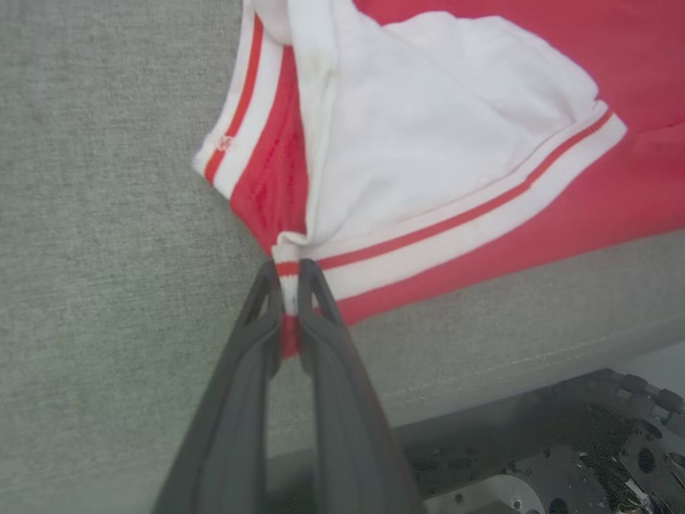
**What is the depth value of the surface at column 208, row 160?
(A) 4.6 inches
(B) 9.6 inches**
A

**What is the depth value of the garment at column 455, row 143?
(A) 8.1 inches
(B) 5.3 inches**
B

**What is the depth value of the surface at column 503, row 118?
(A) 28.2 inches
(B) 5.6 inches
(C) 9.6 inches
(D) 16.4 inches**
B

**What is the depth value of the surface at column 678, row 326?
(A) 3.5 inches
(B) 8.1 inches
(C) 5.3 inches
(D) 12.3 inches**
B

